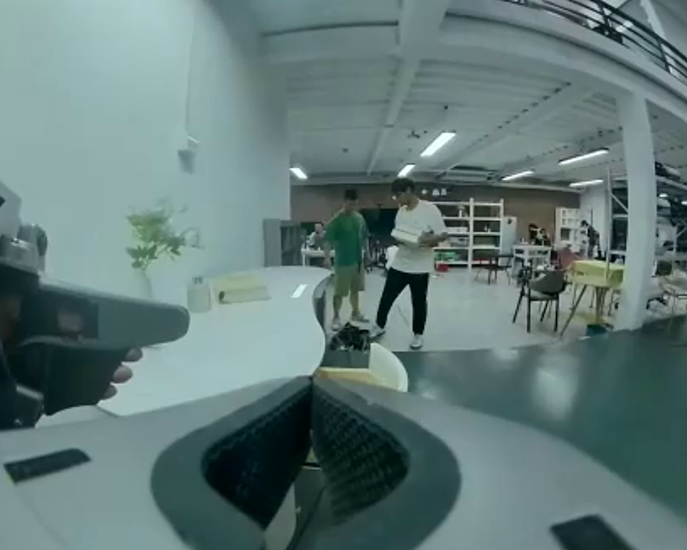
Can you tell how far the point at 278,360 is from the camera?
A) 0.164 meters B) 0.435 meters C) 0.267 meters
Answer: B
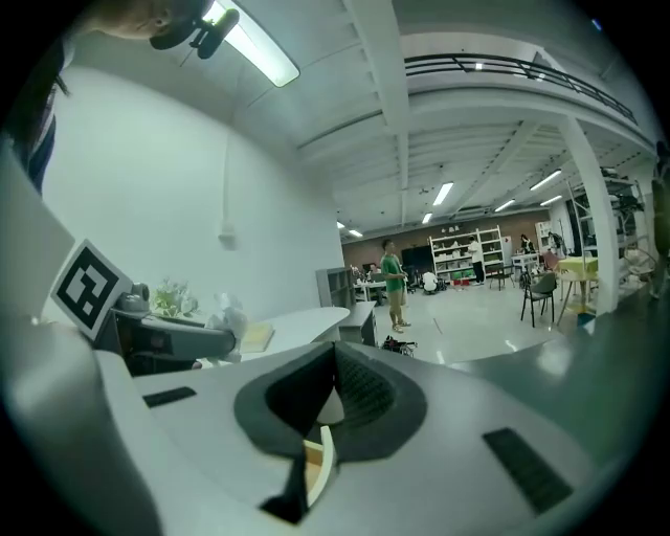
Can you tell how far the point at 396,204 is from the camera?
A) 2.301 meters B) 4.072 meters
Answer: B
